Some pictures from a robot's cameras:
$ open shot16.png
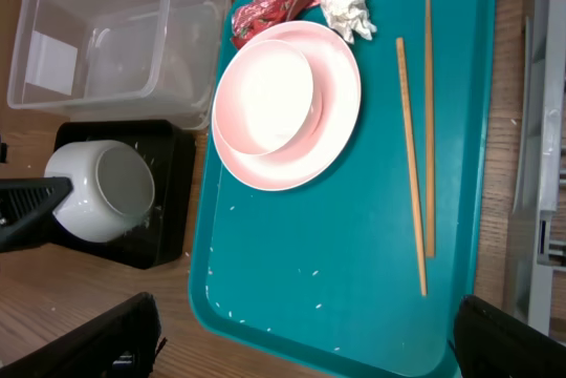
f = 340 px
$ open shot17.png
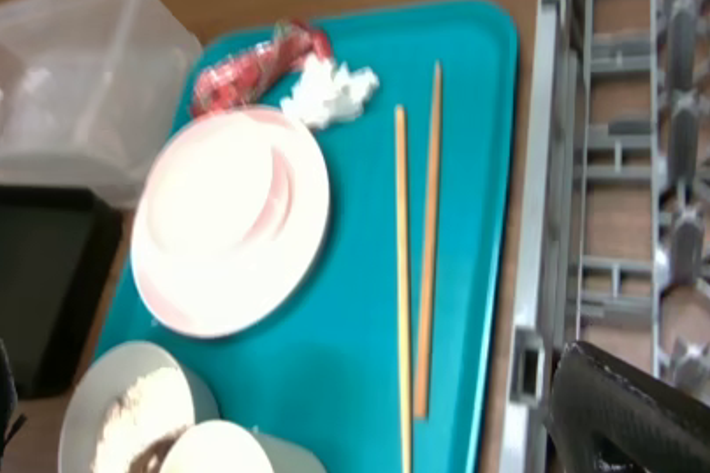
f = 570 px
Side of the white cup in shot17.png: left.
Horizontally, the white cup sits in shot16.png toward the left.
